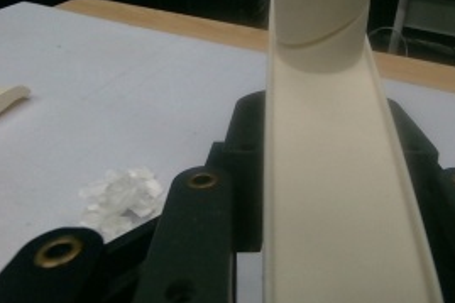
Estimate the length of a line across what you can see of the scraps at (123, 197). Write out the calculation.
Real size ≈ 5.3 cm
Opposite edges: (80, 221), (158, 179)
Apparent size = √((158 − 80)² + (221 − 179)²) = 89 px
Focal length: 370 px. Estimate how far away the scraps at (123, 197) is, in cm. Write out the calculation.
Depth = focal length × real size ÷ apparent size = 370 × 5.3 ÷ 89 = 22.0 cm
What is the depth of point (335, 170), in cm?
7.6
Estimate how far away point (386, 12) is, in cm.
160.4
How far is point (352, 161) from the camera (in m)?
0.08
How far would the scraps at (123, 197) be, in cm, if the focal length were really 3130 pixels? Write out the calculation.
Depth = focal length × real size ÷ apparent size = 3130 × 5.3 ÷ 89 = 186.4 cm
